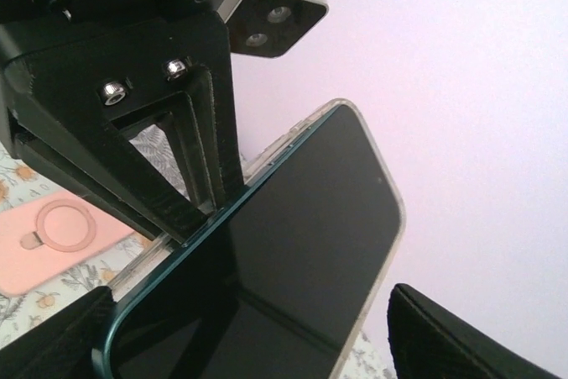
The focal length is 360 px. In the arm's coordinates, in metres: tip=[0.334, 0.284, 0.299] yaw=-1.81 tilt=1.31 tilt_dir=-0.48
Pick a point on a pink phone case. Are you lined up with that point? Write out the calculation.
Pink phone case: at (31, 240)
Spot straight below the gripper: (235, 319)
Error right in the picture ≈ -0.042 m
Error up in the picture ≈ 0.142 m
Picture right, in the arm's axes = (cos(yaw), sin(yaw)) = (cos(-1.81), sin(-1.81)) = (-0.237, -0.972)
Picture up, in the arm's axes = (-sin(yaw), cos(yaw)) = (0.972, -0.237)
Move = error right × picture right + error up × picture up = -0.042 × (-0.237, -0.972) + 0.142 × (0.972, -0.237) = (0.148, 0.007) m
Goal = tip + move = (0.334, 0.284) + (0.148, 0.007) = (0.482, 0.291) m
Distance to move = √(0.148² + 0.007²) = 0.148 m
Lined up (within 0.02 m)? 0.148 ≥ 0.02, so no
